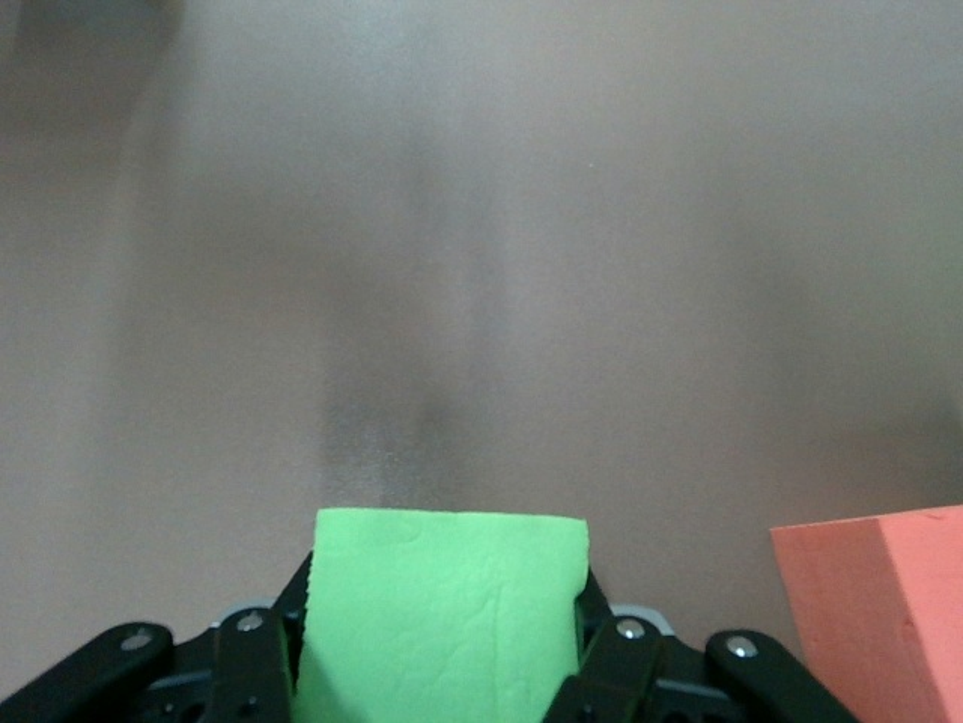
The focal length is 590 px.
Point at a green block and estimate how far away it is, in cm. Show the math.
Location: (443, 610)
Edges: (307, 614), (573, 624)
Size in pixels = √((573 - 307)² + (624 - 614)²) = 266 px
Actual size ≈ 5.5 cm
Distance from the camera = focal length × actual size / size in pixels = 590 × 5.5 / 266 = 12.2 cm
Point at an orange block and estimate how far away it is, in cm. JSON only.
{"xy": [874, 583], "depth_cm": 14.7}
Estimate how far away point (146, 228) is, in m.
0.238
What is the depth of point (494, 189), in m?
0.244
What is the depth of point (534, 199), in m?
0.243
